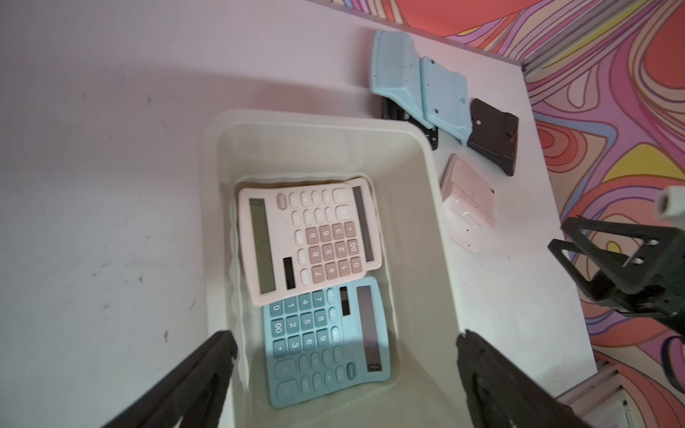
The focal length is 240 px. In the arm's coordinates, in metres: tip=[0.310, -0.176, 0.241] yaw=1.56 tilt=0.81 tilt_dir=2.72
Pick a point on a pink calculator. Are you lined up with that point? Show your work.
Pink calculator: pixel (310, 237)
Spot straight below the gripper: (279, 303)
Gap right in the picture ≈ 0.030 m
Gap up in the picture ≈ 0.067 m
Picture right, in the arm's axes = (cos(yaw), sin(yaw)) = (cos(1.56), sin(1.56)) = (0.011, 1.000)
Picture up, in the arm's axes = (-sin(yaw), cos(yaw)) = (-1.000, 0.011)
Move = gap right · picture right + gap up · picture up = 0.030 · (0.011, 1.000) + 0.067 · (-1.000, 0.011) = (-0.067, 0.031) m
Target = tip + move = (0.310, -0.176) + (-0.067, 0.031) = (0.243, -0.145) m
Distance to move = √((-0.067)² + 0.031²) = 0.074 m
Lined up (within 0.02 m)? 0.074 ≥ 0.02, so no
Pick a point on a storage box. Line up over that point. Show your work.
Storage box: pixel (267, 147)
Spot straight below the gripper: (279, 303)
Gap right in the picture ≈ -0.028 m
Gap up in the picture ≈ 0.133 m
Picture right, in the arm's axes = (cos(yaw), sin(yaw)) = (cos(1.56), sin(1.56)) = (0.011, 1.000)
Picture up, in the arm's axes = (-sin(yaw), cos(yaw)) = (-1.000, 0.011)
Move = gap right · picture right + gap up · picture up = -0.028 · (0.011, 1.000) + 0.133 · (-1.000, 0.011) = (-0.133, -0.027) m
Target = tip + move = (0.310, -0.176) + (-0.133, -0.027) = (0.177, -0.203) m
Distance to move = √((-0.133)² + (-0.027)²) = 0.136 m
Lined up to begin with (within 0.02 m)? 0.136 ≥ 0.02, so no
